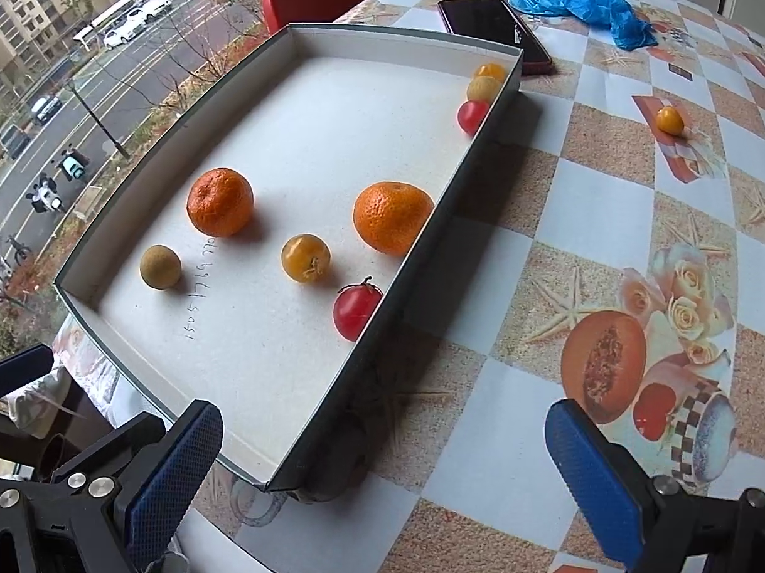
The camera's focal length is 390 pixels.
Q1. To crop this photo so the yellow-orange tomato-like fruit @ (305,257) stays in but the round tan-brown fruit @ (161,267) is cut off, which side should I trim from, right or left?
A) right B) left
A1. B) left

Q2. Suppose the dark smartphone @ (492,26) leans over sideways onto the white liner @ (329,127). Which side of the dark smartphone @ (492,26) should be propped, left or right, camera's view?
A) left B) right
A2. A) left

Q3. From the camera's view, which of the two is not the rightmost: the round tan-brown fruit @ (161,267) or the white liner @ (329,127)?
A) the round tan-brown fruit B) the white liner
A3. A) the round tan-brown fruit

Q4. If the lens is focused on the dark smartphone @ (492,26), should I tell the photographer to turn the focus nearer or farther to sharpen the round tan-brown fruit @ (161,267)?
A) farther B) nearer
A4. B) nearer

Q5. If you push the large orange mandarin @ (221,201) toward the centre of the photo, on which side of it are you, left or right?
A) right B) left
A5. B) left

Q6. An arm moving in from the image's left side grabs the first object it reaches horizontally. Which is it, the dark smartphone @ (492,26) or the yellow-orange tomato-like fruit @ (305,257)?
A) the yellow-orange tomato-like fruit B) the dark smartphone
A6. A) the yellow-orange tomato-like fruit

